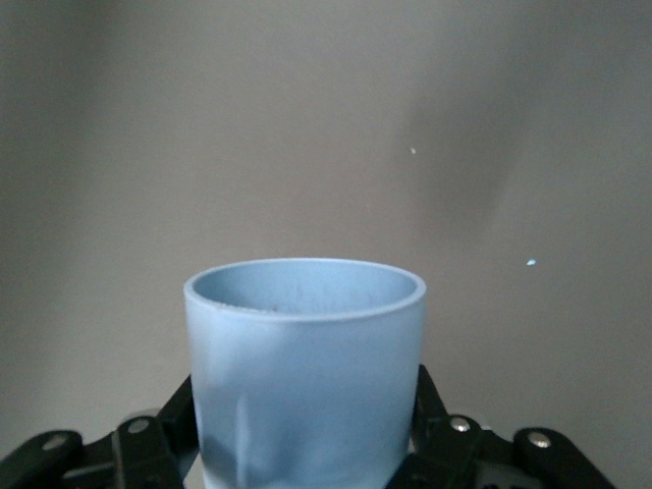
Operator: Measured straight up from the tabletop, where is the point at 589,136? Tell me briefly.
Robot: Measured up from the tabletop, the point at 589,136 is at 0.000 metres.
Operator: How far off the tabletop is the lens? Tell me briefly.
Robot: The camera is 0.371 metres above the tabletop.
